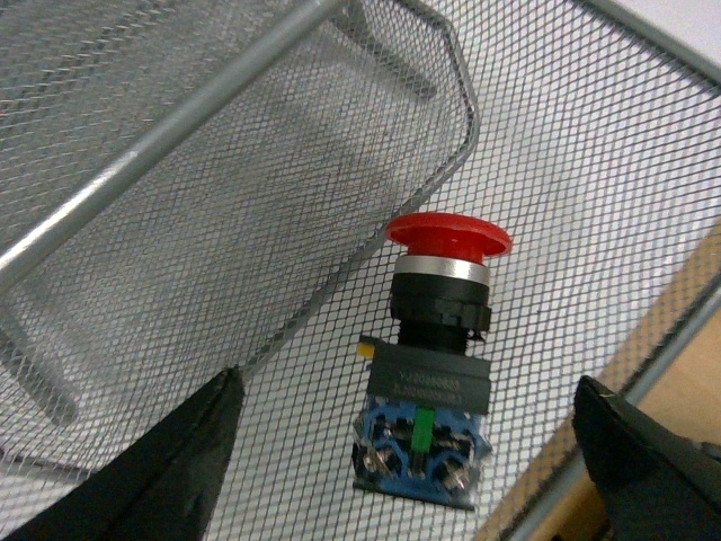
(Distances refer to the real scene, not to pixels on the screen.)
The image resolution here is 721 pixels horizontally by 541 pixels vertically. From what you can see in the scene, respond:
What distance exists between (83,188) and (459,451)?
0.106 meters

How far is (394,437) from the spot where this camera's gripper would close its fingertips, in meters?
0.023

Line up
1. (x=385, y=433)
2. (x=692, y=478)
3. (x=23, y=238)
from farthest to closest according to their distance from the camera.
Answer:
(x=385, y=433) → (x=23, y=238) → (x=692, y=478)

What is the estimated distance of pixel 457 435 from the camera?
11.1cm

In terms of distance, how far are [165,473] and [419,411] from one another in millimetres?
64

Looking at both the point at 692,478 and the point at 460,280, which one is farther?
the point at 460,280

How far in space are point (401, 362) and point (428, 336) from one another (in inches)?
0.45

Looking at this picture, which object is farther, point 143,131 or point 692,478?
point 143,131

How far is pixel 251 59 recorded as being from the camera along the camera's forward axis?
10.6 cm

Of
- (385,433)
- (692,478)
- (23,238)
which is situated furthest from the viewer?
(385,433)

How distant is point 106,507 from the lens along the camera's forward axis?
62mm

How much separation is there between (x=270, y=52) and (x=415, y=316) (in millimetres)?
77

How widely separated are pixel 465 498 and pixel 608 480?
3.5 centimetres

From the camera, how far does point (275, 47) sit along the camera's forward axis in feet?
0.354

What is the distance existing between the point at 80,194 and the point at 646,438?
12.2 cm

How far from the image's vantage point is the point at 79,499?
0.063 metres

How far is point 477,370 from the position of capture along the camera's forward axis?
0.115 meters

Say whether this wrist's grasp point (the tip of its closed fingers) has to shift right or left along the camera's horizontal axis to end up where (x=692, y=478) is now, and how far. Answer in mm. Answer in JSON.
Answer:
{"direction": "right", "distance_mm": 43}

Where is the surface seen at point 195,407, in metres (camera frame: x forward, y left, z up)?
(0.085, 0.031, -0.025)

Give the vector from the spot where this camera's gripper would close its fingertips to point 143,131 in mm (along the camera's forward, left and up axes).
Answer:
(1, 58, 55)

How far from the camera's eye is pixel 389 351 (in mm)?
120

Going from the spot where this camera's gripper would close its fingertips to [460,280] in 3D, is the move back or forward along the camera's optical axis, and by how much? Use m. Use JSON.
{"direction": "forward", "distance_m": 0.024}

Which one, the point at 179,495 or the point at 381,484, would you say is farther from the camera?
the point at 381,484

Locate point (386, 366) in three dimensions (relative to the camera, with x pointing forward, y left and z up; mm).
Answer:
(119, -7, -24)

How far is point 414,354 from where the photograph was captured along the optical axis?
0.118 metres

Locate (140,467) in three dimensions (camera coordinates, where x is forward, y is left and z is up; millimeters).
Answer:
(70, 35, -30)

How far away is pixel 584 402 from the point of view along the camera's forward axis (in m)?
0.096
